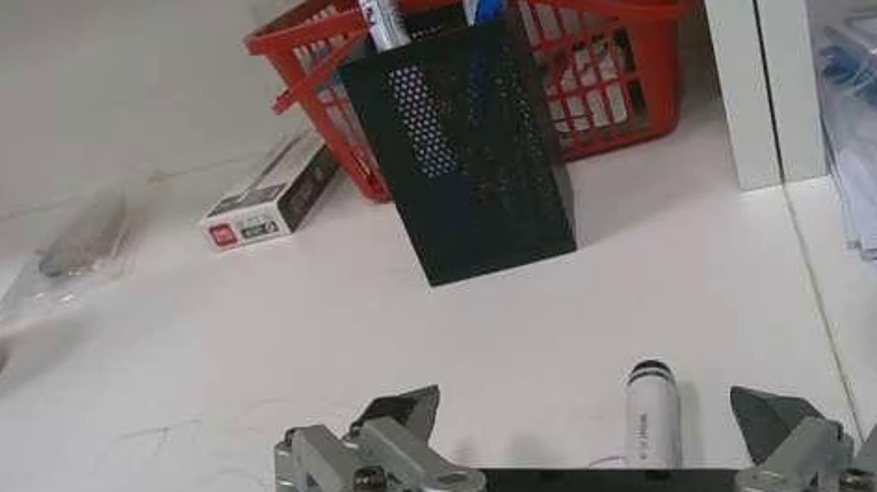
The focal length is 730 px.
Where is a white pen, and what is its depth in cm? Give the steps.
Position in the image: (647, 411)
Opposite edges: (627, 414), (680, 414)
Apparent span = 680 - 627 = 53 px
Real span ≈ 1.6 cm
Depth = focal length · real span / apparent span = 730 · 1.6 / 53 = 22.0 cm
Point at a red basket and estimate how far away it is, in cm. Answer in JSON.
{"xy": [578, 12], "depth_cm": 36.1}
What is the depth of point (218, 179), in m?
0.602
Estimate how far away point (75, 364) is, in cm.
38.6
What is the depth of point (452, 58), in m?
0.287
